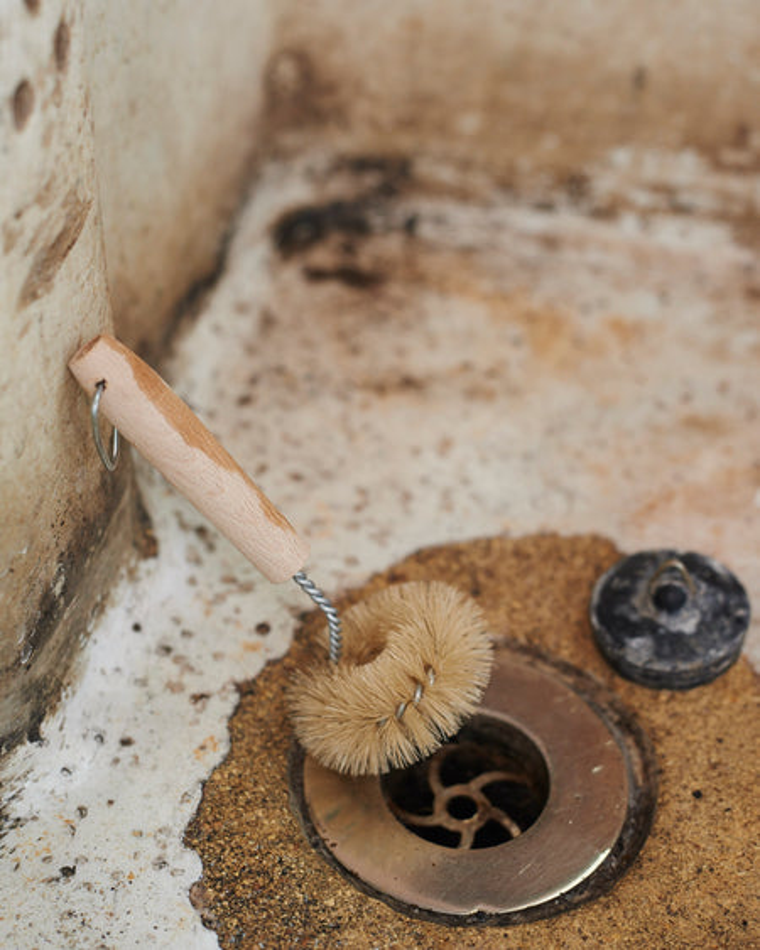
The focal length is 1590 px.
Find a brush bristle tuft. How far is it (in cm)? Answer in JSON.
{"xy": [394, 680], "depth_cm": 50.2}
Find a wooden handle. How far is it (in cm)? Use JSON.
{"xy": [188, 456], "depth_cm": 48.5}
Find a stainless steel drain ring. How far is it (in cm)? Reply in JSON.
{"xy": [536, 856], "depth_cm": 50.0}
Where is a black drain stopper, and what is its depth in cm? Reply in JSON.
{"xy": [669, 618], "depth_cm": 55.1}
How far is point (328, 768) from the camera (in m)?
0.52
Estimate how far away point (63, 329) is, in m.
0.47
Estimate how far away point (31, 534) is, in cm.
47.4
